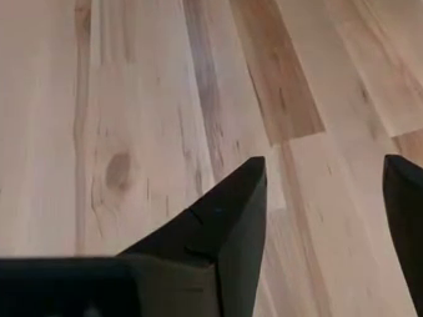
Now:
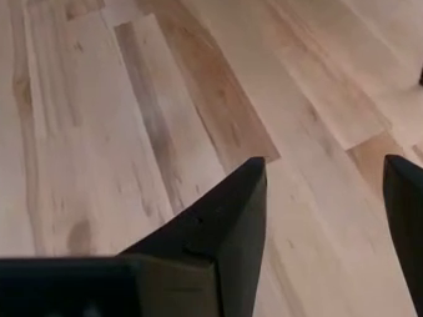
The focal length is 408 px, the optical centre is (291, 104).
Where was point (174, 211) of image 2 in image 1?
[211, 162]
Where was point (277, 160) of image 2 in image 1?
[320, 133]
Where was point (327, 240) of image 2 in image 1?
[358, 221]
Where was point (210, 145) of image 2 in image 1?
[256, 105]
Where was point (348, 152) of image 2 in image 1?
[393, 140]
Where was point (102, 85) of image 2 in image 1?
[160, 27]
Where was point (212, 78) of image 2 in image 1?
[268, 39]
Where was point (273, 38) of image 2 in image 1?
[336, 11]
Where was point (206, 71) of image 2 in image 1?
[263, 32]
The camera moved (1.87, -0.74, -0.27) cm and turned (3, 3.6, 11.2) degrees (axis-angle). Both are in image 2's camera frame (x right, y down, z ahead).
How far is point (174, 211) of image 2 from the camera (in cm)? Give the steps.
Match in image 1: (211, 162)
Lens distortion: small
Without the rotation = (211, 162) rotated by (-3, -3.6, -11.2) degrees = (199, 202)
Disparity in x = 199 − 174 = 25 px
Pixels from centre = 199 − 291 = -92 px
Depth = (focal length × move right − pixels from centre × move ahead) / disparity = (408 × 1.87 − (-92) × (-0.27)) / 25 = (762.96 − 24.84) / 25 = 738.12 / 25 = 29.5 cm
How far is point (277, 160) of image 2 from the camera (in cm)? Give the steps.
Match in image 1: (320, 133)
Lens distortion: small
Without the rotation = (320, 133) rotated by (-3, -3.6, -11.2) degrees = (302, 151)
Disparity in x = 302 − 277 = 25 px
Pixels from centre = 302 − 291 = 11 px
Depth = (focal length × move right − pixels from centre × move ahead) / disparity = (408 × 1.87 − 11 × (-0.27)) / 25 = (762.96 − (-2.97)) / 25 = 765.93 / 25 = 30.6 cm
